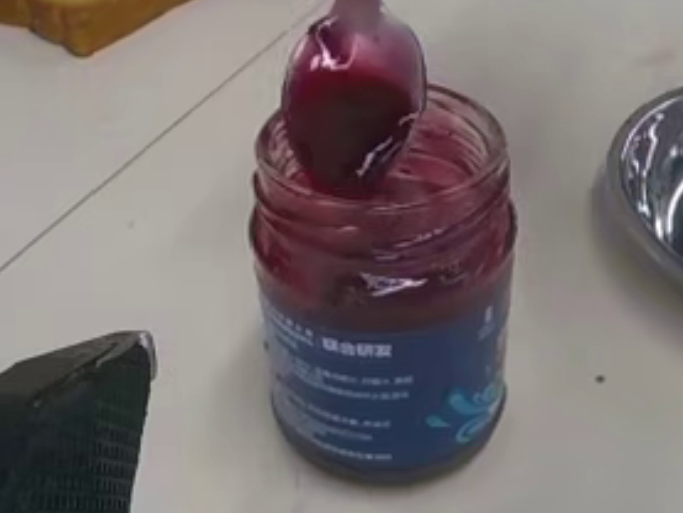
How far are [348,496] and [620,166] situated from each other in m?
0.133

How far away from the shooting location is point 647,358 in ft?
0.848

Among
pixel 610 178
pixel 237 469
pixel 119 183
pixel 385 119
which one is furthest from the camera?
pixel 119 183

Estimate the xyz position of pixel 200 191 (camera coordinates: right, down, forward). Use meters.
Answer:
(-0.047, -0.021, 0.333)

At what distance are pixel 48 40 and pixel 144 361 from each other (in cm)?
36.9

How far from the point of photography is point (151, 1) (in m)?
0.447

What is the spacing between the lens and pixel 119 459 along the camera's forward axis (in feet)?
0.299

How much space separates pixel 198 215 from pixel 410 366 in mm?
135

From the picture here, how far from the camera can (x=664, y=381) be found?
25.2 centimetres

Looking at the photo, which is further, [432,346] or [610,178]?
[610,178]

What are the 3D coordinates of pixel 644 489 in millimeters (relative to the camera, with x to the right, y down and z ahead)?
(71, 55, 225)

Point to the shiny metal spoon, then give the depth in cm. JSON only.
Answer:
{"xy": [356, 20], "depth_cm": 18.4}

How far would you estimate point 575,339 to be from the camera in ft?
0.871

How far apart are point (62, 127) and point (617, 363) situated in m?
0.226

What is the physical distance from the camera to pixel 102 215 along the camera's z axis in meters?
0.324

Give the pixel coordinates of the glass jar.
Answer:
(378, 287)

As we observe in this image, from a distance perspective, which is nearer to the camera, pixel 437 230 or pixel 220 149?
pixel 437 230

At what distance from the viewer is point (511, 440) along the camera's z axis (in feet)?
0.784

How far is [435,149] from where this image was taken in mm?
206
